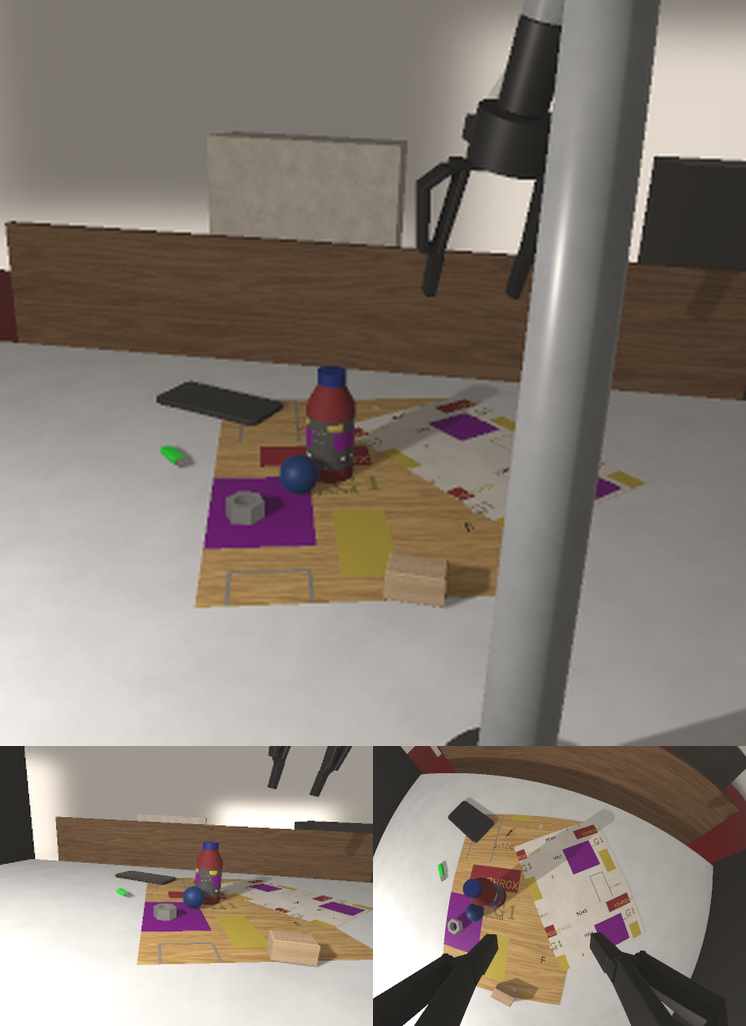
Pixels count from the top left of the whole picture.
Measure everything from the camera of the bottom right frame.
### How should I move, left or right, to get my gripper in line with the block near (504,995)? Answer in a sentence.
In the photo, the block near (504,995) is found to the left of the gripper.

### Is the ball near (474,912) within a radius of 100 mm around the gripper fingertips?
no

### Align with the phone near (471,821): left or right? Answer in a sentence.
With the gripper as reference, the phone near (471,821) sits to the left.

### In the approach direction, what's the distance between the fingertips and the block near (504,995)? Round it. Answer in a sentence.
Counting only the direction the gripper points, the block near (504,995) is ahead of the jaw tips by 14 cm.

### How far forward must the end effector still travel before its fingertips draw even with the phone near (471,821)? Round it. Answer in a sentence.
Along the gripper's pointing direction, the phone near (471,821) lies ahead of the fingertips by 27 cm.

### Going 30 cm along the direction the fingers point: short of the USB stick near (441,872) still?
no

